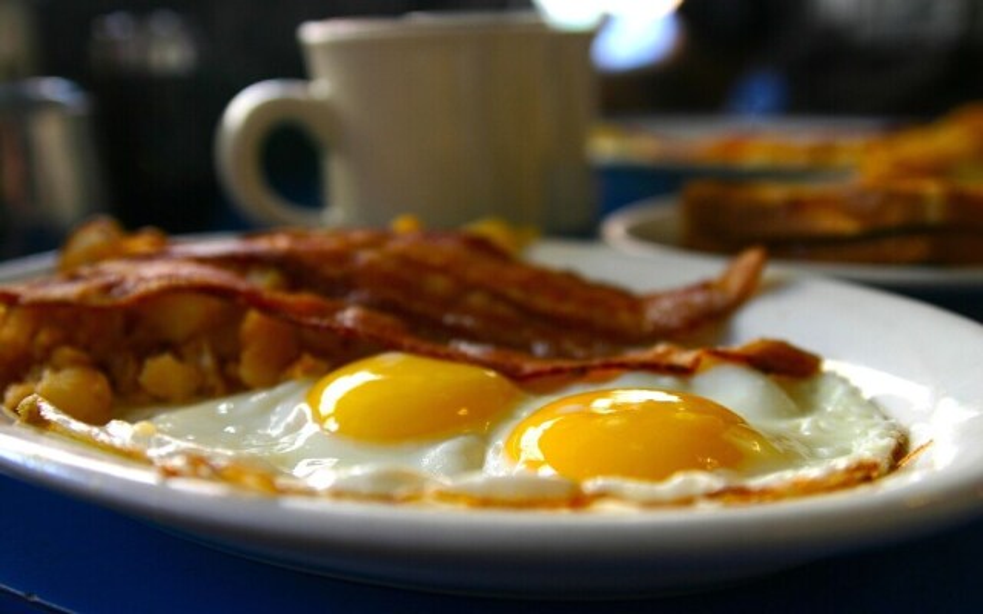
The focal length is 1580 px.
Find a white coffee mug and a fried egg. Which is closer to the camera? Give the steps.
White coffee mug: at (429, 125), depth ~ 45.5 cm
Fried egg: at (530, 433), depth ~ 28.8 cm
Compare the depths: 28.8 < 45.5
Answer: fried egg
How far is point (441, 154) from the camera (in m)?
0.459
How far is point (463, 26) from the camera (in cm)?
44.9
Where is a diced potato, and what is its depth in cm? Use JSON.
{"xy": [182, 316], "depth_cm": 32.7}
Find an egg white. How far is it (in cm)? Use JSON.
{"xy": [483, 456], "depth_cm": 29.1}
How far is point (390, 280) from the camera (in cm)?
34.6
